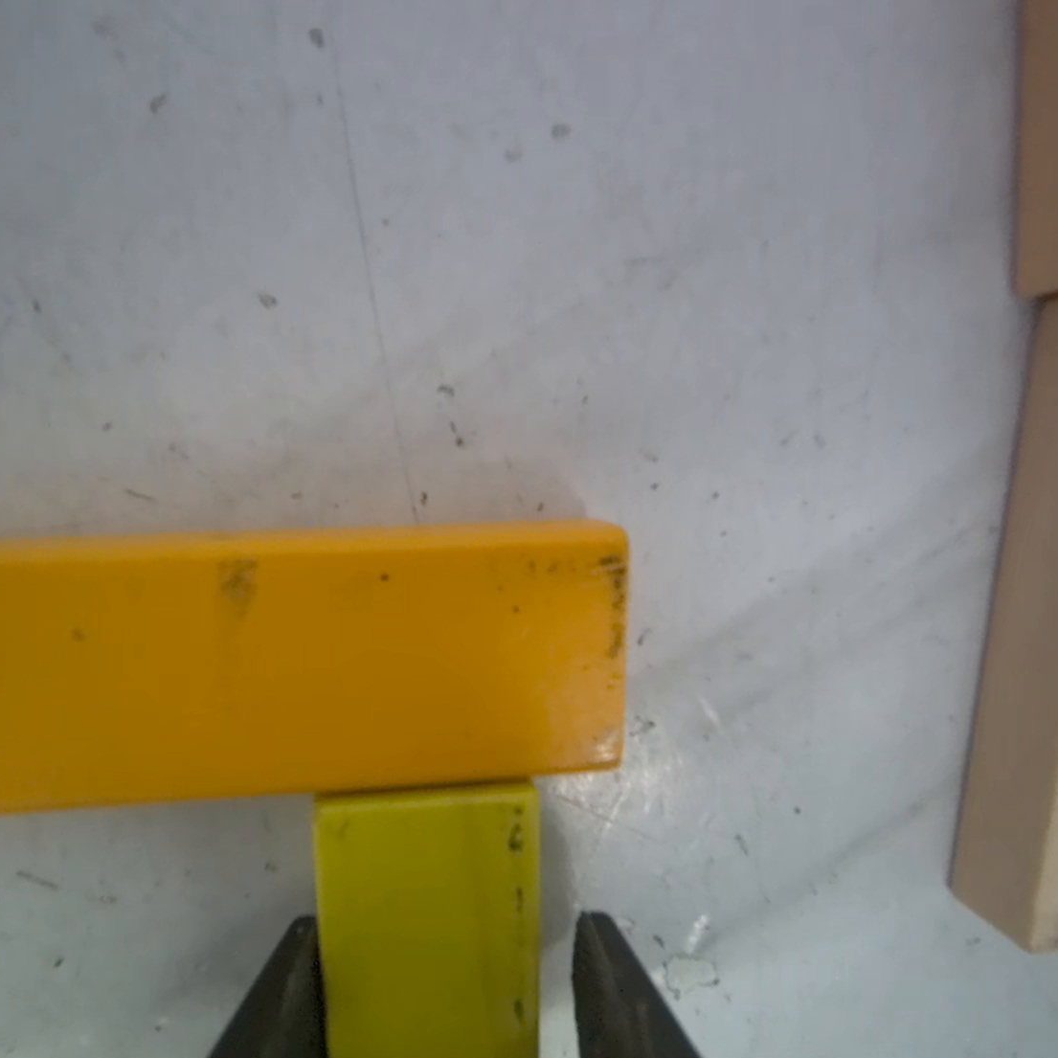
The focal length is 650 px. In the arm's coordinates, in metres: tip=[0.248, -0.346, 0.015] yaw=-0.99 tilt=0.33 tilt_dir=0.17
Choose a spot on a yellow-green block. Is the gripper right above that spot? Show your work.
Yellow-green block: at (426, 943)
Going straight down, the gripper lands at: (435, 942)
Gap right in the image ≈ -0.003 m
Gap up in the image ≈ 0.009 m
Image right, in the arm's axes = (cos(yaw), sin(yaw)) = (cos(-0.99), sin(-0.99)) = (0.549, -0.836)
Image up, in the arm's axes = (-sin(yaw), cos(yaw)) = (0.836, 0.549)
Move = gap right × image right + gap up × image up = -0.003 × (0.549, -0.836) + 0.009 × (0.836, 0.549) = (0.006, 0.007) m
New position = tip + move = (0.248, -0.346) + (0.006, 0.007) = (0.254, -0.339) m
Length of the move = √(0.006² + 0.007²) = 0.009 m
Lined up (within 0.02 m)? 0.009 < 0.02, so yes
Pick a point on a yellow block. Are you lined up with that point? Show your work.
Yellow block: at (222, 665)
Going straight down, the gripper lands at: (435, 942)
Gap right in the image ≈ -0.026 m
Gap up in the image ≈ 0.043 m
Image right, in the arm's axes = (cos(yaw), sin(yaw)) = (cos(-0.99), sin(-0.99)) = (0.549, -0.836)
Image up, in the arm's axes = (-sin(yaw), cos(yaw)) = (0.836, 0.549)
Move = gap right × image right + gap up × image up = -0.026 × (0.549, -0.836) + 0.043 × (0.836, 0.549) = (0.022, 0.045) m
New position = tip + move = (0.248, -0.346) + (0.022, 0.045) = (0.270, -0.301) m
Length of the move = √(0.022² + 0.045²) = 0.050 m
Lined up (within 0.02 m)? 0.050 ≥ 0.02, so no
